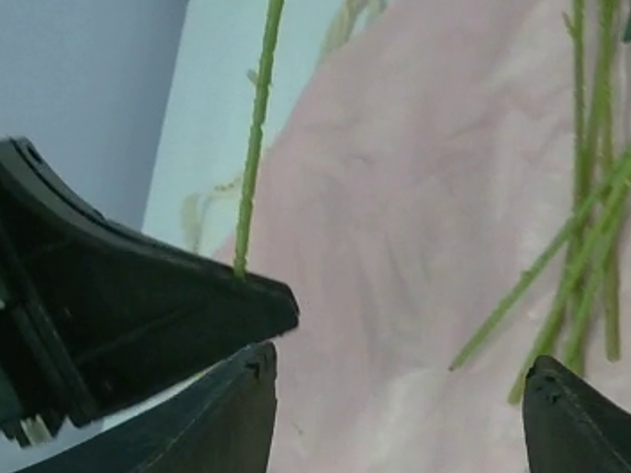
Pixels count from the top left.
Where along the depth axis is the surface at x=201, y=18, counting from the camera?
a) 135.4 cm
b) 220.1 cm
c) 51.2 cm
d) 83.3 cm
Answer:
d
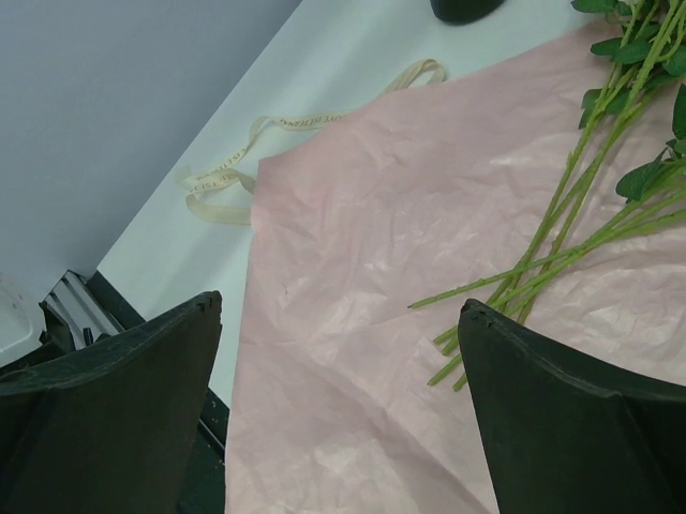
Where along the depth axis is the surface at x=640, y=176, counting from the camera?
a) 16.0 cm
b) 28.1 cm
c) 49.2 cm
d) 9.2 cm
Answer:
b
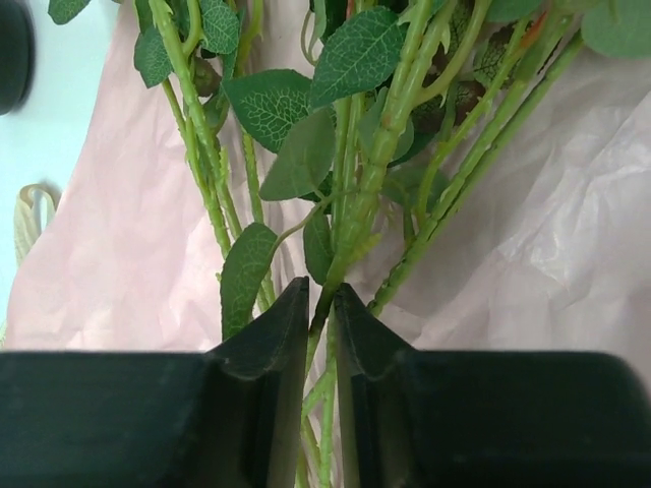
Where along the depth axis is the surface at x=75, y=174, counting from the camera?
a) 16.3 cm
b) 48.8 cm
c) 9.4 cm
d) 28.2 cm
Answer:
d
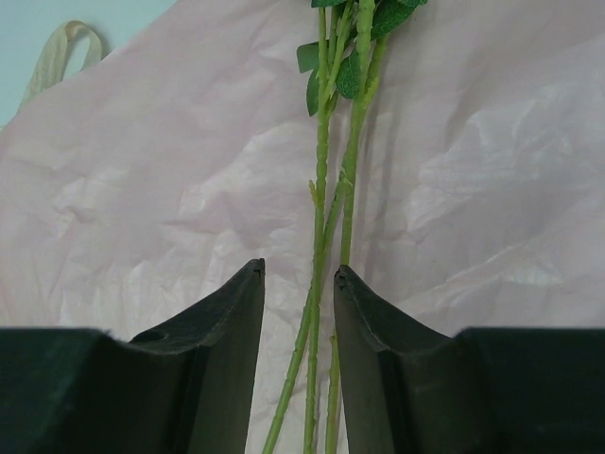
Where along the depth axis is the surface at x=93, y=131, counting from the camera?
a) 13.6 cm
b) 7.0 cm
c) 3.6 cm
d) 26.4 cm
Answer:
d
